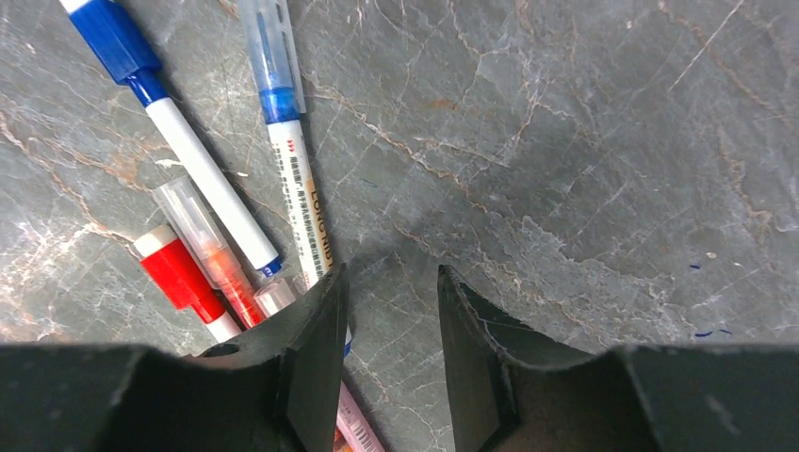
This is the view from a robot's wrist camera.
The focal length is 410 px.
You're trying to reach the blue-tipped white pen at (101, 19). Move left or right?

left

gripper axis vs the red cap: inside 3 cm?

No

How far in the gripper's pointing direction does the blue-tipped white pen at (101, 19) lie beyond the fingertips? Report lengths in cm. Just the number.

4.8

